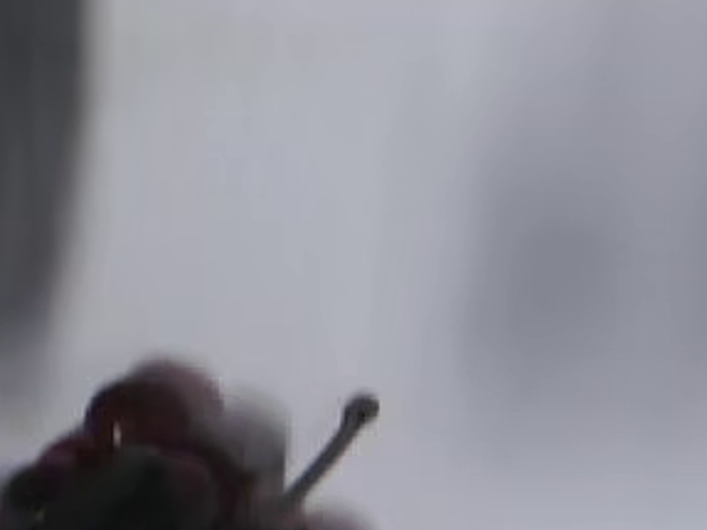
Query: What's the distance to the spot at column 282, row 348 from the camera position? Measure in millimeters. No need to be exact.
Result: 227
Query: Estimate the distance between the camera and the spot at column 291, row 117. Measure in millimeters. No need to be exact.
Result: 208
Query: Can you tell how far the spot at column 62, row 331 is from the camera? Measure in millimeters. No need to be exact.
Result: 231
Query: What depth does the camera see the spot at column 469, row 178 at? Measure in millimeters. No need to be exact.
Result: 208
Query: Say the depth of the spot at column 553, row 442. Measure in millimeters. No need to be exact.
Result: 228
